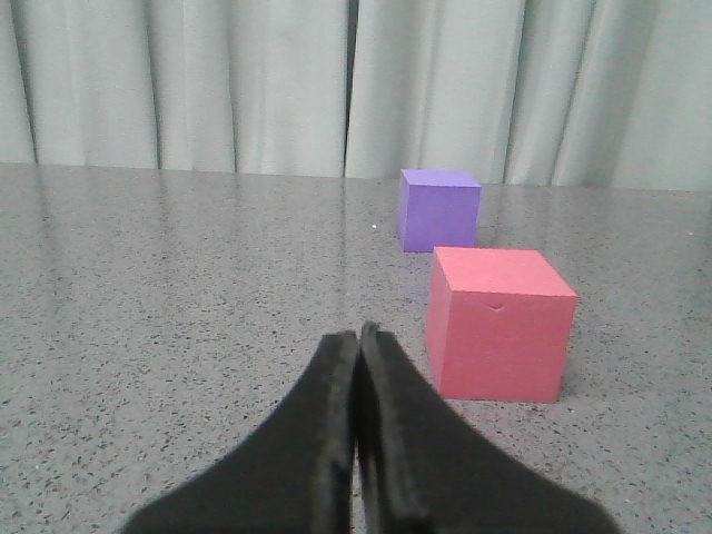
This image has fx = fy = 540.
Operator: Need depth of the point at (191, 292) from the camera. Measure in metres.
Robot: Roughly 0.378 m
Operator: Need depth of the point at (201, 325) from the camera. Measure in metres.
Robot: Roughly 0.335 m
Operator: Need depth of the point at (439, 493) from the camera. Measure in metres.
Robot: Roughly 0.062 m
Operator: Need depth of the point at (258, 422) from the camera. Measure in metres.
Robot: Roughly 0.252 m
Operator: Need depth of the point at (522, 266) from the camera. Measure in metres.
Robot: Roughly 0.287 m
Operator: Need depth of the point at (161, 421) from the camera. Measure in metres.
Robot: Roughly 0.251 m
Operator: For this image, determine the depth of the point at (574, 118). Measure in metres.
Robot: Roughly 0.706 m
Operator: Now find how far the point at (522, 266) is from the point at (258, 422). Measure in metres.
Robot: Roughly 0.154 m
